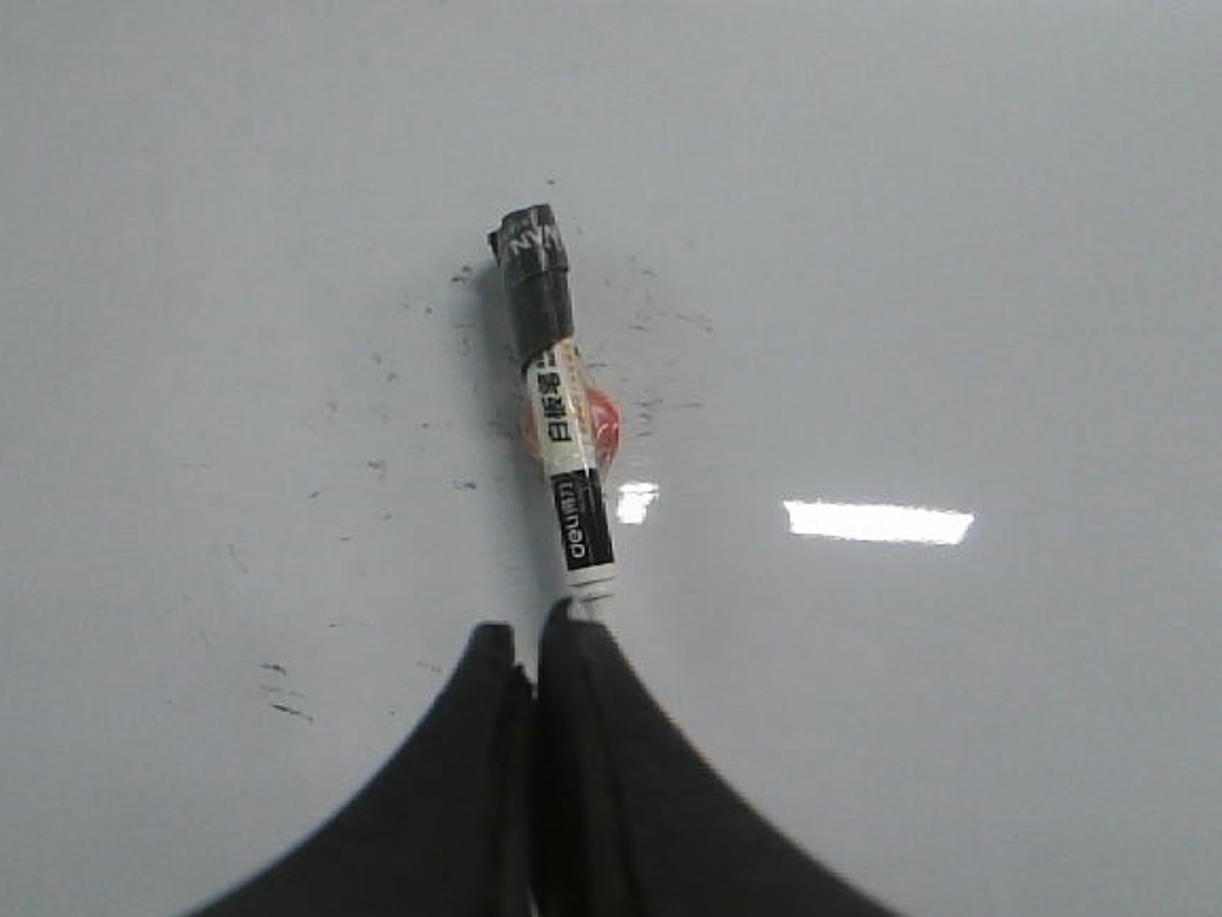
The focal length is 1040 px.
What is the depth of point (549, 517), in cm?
32.2
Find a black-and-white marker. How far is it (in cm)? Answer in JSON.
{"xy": [566, 454], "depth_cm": 29.7}
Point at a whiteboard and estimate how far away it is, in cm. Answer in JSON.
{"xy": [968, 253], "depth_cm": 33.4}
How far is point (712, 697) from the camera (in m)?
0.319
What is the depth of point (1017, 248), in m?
0.334
